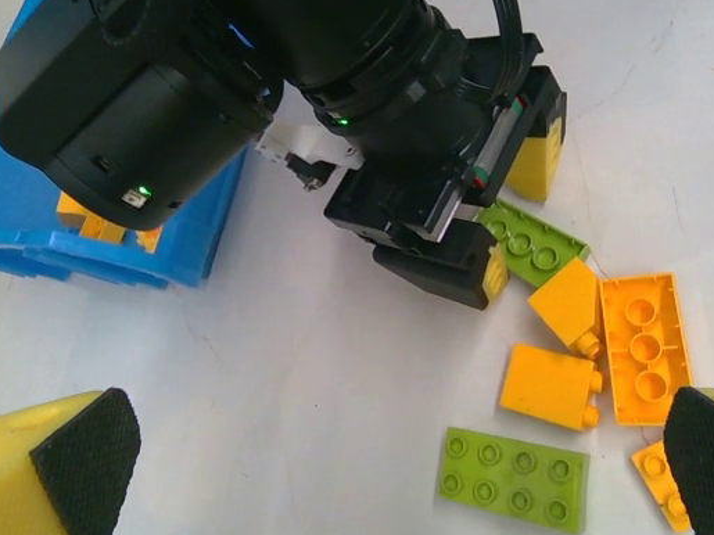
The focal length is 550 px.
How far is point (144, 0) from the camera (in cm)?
14.2
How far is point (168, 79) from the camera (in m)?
0.157
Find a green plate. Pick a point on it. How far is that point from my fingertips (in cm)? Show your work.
Where the fingertips would meet: pixel (399, 418), depth ≈ 9.4 cm
Green plate: pixel (515, 481), depth ≈ 23.8 cm
Ahead = object depth - fingertip depth = 23.8 - 9.4 = 14.4 cm
Right of the fingertips ≈ 5.3 cm
Down from the fingertips ≈ 8.2 cm
Total distance = √(ahead² + right² + down²) = √(14.4² + 5.3² + 8.2²) = 17.4 cm
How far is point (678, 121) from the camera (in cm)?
28.6
